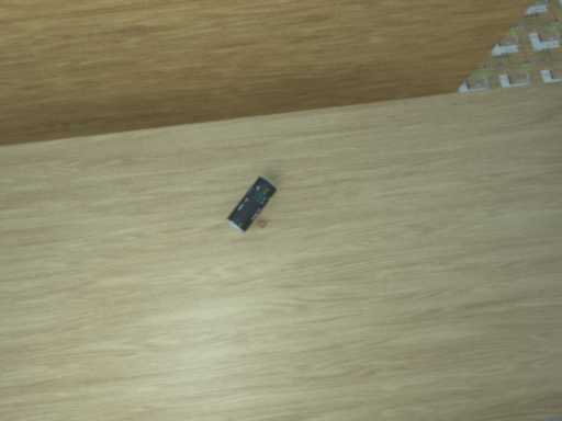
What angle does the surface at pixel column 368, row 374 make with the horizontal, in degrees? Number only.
0
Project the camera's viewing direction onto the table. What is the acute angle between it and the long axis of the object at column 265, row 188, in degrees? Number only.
36
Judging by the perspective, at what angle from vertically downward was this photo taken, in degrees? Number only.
13
